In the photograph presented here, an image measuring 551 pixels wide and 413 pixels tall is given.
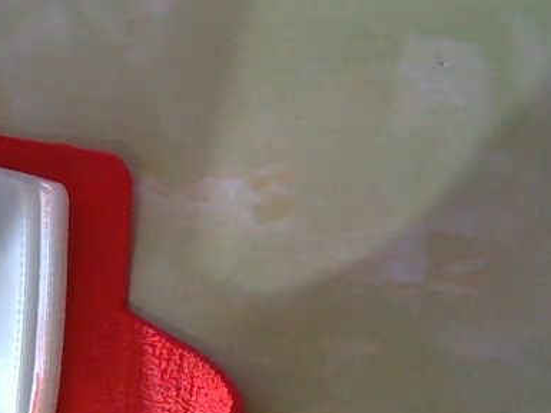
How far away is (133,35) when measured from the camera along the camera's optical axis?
103 mm

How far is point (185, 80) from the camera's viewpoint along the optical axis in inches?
3.91

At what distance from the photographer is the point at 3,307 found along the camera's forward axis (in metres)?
0.108

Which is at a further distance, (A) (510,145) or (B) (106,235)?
(B) (106,235)

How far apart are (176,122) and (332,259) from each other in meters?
0.037

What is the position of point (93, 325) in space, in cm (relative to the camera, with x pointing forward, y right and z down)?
(10.6, -3.6, 2.3)

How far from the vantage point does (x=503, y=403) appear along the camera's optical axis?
83mm

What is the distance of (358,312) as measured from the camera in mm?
90

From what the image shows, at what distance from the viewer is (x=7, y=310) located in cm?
10.8

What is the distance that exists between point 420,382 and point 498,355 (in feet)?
0.040

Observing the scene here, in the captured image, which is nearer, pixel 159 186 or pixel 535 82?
pixel 535 82

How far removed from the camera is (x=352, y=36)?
0.292 feet

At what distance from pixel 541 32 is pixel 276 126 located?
4.0 cm

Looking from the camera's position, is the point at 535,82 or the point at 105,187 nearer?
the point at 535,82

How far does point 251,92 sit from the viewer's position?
0.095 meters

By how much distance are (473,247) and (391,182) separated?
1.5cm

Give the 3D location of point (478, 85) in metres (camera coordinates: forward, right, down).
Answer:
(0.083, 0.029, -0.017)

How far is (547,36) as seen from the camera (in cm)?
8.0

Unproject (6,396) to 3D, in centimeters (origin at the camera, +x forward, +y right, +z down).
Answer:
(10.9, -5.6, 3.9)

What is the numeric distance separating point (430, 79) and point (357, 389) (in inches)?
1.96
